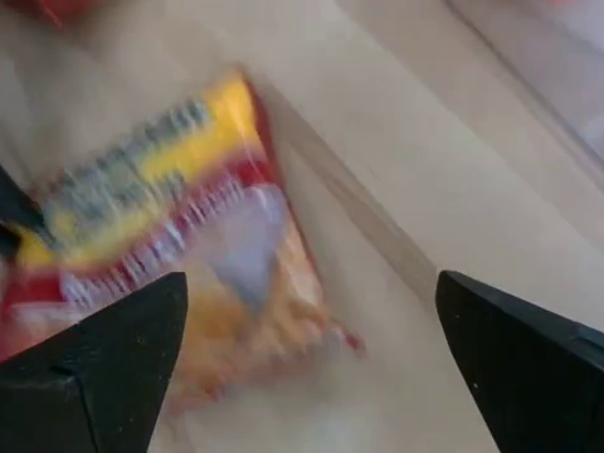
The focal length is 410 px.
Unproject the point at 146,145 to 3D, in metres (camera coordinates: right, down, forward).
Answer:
(-0.061, -0.032, 0.159)

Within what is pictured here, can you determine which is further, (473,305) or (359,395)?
(359,395)

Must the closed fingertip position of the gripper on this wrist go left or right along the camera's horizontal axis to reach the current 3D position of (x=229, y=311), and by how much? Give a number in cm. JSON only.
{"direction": "left", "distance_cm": 2.9}

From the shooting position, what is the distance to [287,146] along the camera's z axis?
173mm

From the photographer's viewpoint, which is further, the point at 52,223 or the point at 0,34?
the point at 0,34

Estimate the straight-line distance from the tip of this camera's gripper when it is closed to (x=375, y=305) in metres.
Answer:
0.050

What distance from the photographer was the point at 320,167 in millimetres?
168

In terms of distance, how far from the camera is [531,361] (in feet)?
0.246

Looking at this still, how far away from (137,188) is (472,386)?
5.07 inches

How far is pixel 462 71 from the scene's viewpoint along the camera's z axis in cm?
16.5

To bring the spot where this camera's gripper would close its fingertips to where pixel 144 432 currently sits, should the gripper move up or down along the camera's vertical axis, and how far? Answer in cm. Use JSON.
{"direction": "down", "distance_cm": 2.3}

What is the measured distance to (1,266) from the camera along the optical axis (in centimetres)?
19.0

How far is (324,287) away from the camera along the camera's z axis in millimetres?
158

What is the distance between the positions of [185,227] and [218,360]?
4.8cm

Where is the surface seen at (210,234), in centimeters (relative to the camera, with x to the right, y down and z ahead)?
(-3.2, 0.3, 14.2)

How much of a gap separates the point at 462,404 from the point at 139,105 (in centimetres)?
18.5

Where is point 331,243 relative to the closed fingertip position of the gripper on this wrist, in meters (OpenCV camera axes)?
(0.006, -0.011, 0.051)

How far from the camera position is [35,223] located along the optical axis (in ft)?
0.555

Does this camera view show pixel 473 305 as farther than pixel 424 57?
No

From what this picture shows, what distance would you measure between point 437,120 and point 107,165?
0.133 meters

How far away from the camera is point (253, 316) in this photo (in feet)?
0.442

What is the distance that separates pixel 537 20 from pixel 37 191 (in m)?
0.233

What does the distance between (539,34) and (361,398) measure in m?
0.153

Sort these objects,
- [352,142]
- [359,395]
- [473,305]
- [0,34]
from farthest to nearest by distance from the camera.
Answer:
[0,34], [352,142], [359,395], [473,305]

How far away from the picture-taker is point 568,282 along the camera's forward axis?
142 mm

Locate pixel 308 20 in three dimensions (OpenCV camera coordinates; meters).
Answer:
(0.003, -0.092, 0.184)

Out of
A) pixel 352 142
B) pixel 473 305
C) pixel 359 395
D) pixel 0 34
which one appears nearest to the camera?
pixel 473 305
